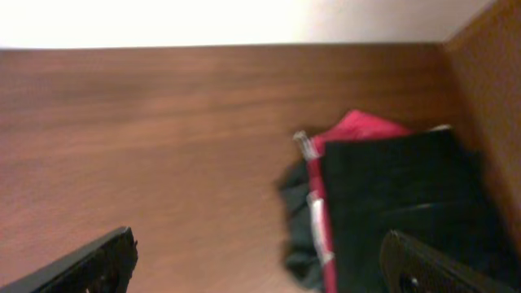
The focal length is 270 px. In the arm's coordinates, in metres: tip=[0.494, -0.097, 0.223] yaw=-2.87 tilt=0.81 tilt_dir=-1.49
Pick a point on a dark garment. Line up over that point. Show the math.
Dark garment: pixel (402, 183)
Where the gripper would land: (219, 245)
Gap right in the image ≈ 0.232 m
Gap up in the image ≈ 0.079 m
Image right, in the arm's axes = (cos(yaw), sin(yaw)) = (cos(-2.87), sin(-2.87)) = (-0.963, -0.268)
Image up, in the arm's axes = (-sin(yaw), cos(yaw)) = (0.268, -0.963)
Move = gap right · image right + gap up · image up = 0.232 · (-0.963, -0.268) + 0.079 · (0.268, -0.963) = (-0.202, -0.138) m
Goal = tip + move = (0.494, -0.097) + (-0.202, -0.138) = (0.292, -0.235) m
Distance to move = √((-0.202)² + (-0.138)²) = 0.245 m
Lined up already (within 0.02 m)? 0.245 ≥ 0.02, so no
